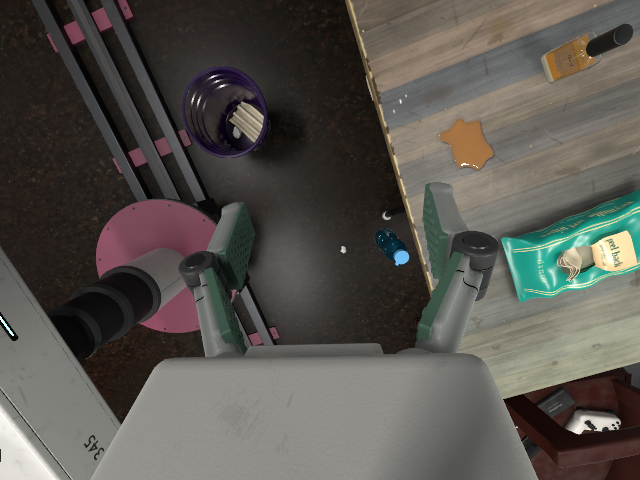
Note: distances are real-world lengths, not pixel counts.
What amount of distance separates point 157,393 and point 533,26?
0.48m

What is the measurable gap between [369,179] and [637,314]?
0.80 metres

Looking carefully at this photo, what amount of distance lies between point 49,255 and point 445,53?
1.59 meters

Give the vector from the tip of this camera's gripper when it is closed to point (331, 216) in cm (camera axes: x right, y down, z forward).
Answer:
(4.0, -8.3, 95.8)

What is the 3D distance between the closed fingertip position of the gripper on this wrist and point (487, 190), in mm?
312

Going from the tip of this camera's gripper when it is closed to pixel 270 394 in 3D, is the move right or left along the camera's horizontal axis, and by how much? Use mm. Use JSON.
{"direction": "left", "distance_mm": 18}

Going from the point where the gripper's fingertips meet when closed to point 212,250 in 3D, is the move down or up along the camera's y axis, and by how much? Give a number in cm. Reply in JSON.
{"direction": "down", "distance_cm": 1.9}

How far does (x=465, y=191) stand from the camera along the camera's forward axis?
0.37m

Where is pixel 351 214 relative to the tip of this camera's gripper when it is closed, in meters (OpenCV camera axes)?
(0.121, -0.091, 0.955)

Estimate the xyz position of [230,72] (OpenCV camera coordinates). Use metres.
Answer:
(-0.253, -0.474, 0.769)

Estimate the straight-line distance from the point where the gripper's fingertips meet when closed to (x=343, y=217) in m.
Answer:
0.97

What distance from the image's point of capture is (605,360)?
0.44m

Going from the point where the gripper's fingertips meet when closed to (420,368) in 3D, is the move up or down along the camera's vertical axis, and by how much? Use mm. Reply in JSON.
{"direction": "down", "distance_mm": 40}

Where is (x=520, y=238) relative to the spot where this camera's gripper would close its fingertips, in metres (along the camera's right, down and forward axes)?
(0.263, 0.012, 0.210)

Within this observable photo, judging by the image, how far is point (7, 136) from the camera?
41.44 inches

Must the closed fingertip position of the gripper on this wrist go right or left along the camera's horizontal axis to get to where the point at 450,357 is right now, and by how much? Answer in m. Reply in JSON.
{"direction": "right", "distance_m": 0.020}

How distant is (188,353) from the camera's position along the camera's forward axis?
4.224 ft

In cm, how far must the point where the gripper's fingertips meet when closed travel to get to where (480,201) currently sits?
30.8

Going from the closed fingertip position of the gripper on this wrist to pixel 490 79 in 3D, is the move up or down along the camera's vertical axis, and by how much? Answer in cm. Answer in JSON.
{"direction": "up", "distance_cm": 18.5}

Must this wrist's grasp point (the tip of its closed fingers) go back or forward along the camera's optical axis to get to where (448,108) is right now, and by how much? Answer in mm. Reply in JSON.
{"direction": "forward", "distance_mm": 189}
